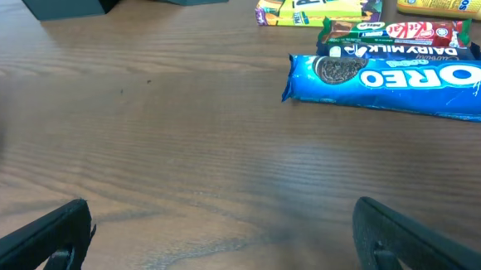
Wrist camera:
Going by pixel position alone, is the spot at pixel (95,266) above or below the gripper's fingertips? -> below
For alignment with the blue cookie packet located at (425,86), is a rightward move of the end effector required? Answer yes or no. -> yes
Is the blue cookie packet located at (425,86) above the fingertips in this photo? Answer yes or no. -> yes
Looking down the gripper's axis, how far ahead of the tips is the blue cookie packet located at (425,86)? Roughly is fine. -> 136 mm
